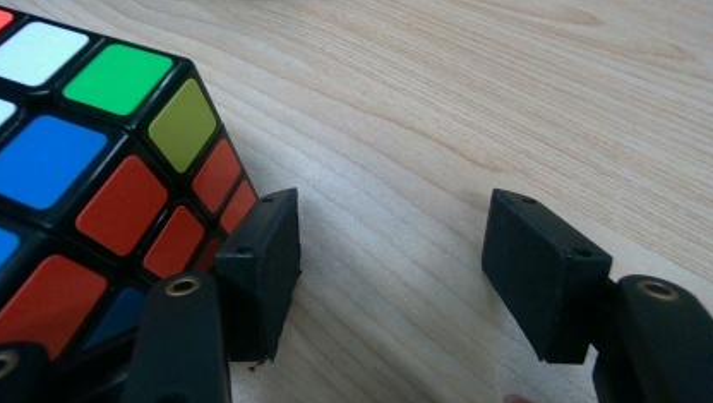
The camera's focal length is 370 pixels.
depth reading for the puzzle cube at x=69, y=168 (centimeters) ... 5.6
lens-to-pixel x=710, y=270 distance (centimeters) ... 10.6
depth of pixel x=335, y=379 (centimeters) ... 9.3
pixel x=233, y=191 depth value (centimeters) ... 8.6
